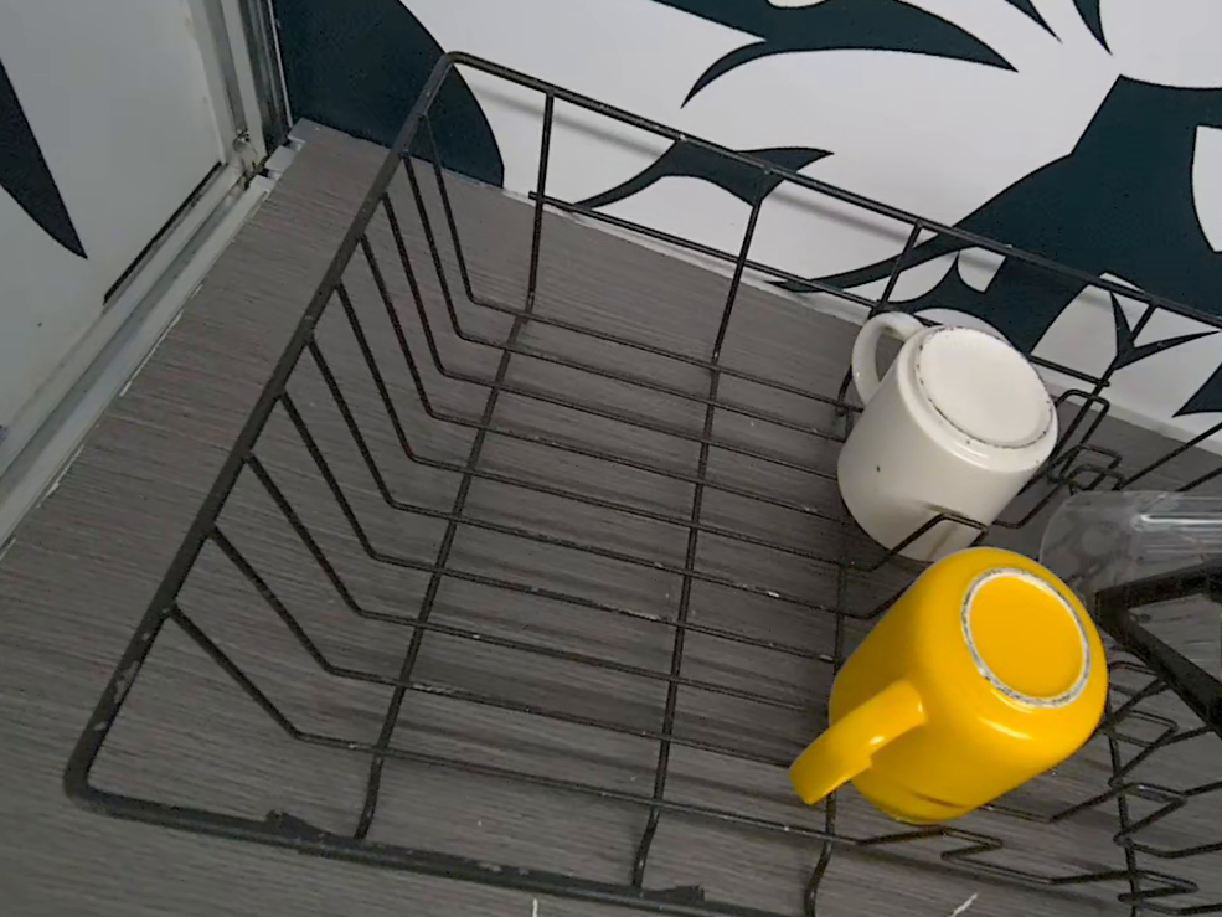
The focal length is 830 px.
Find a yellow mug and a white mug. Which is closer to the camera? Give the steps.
Yellow mug: pixel (983, 686), depth ≈ 28.3 cm
White mug: pixel (944, 454), depth ≈ 36.9 cm
Compare the depths: 28.3 < 36.9
Closer: yellow mug
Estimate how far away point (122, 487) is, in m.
0.36
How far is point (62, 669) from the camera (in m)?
0.32
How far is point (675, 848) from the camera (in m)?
0.34
